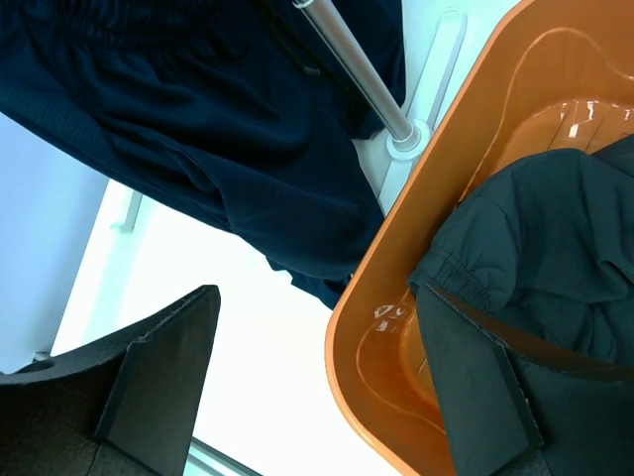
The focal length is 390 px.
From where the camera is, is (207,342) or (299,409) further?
(299,409)

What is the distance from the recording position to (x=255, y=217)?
271mm

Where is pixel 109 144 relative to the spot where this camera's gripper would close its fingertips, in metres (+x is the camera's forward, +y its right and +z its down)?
(0.035, -0.099, -0.066)

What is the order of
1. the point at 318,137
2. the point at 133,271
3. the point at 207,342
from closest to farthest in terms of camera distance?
the point at 207,342 → the point at 318,137 → the point at 133,271

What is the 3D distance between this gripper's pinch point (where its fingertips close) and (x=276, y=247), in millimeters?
166

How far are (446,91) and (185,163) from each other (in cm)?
39.2

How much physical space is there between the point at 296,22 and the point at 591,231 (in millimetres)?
306

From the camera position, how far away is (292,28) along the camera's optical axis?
0.35 metres

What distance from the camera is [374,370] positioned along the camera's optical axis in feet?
1.14

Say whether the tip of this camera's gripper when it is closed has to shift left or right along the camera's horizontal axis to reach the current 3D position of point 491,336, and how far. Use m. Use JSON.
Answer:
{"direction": "right", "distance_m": 0.043}

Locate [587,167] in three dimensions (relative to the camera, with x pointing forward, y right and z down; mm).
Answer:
(299, 208, -58)

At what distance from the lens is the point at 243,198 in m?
0.25

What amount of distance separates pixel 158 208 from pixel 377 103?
47.1cm

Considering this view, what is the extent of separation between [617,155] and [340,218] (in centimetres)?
23.2

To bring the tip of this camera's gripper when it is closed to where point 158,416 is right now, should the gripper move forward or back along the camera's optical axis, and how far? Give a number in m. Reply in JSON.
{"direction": "back", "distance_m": 0.054}

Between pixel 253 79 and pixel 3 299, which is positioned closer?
pixel 253 79

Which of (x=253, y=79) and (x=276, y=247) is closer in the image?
(x=276, y=247)

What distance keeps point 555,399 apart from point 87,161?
21.5 cm

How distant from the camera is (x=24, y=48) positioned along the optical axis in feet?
0.55

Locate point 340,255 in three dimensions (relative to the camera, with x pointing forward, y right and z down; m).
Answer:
(0.378, 0.019, 0.013)

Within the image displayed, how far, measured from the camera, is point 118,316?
0.68 metres

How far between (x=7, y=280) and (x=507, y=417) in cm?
87.6

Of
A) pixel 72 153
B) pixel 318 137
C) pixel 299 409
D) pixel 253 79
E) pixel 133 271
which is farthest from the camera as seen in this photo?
pixel 133 271

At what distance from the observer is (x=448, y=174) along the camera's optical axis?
0.34m

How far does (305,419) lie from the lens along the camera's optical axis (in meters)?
0.47

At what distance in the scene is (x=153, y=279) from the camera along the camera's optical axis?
0.66 m

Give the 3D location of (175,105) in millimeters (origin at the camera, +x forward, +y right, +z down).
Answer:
(229, -86, -81)
